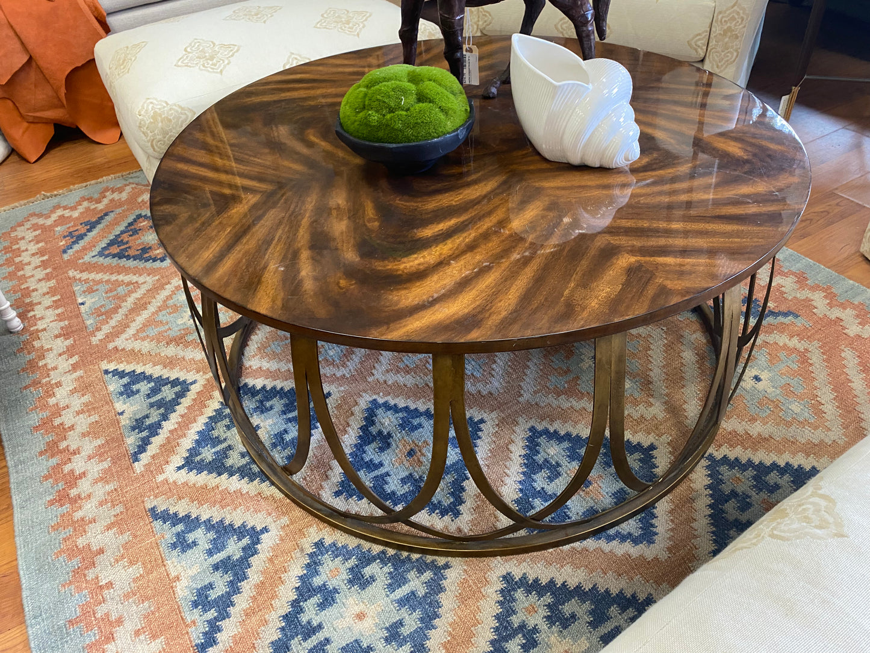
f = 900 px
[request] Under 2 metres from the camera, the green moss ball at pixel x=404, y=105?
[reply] yes
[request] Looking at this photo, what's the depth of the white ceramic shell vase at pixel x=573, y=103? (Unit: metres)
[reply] 1.524 metres
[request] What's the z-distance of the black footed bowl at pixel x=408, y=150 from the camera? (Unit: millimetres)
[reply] 1532 millimetres
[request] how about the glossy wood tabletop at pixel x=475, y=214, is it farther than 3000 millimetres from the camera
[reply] no
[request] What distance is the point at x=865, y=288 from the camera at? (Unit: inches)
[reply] 83.6 inches
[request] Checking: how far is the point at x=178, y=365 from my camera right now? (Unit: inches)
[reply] 82.0 inches
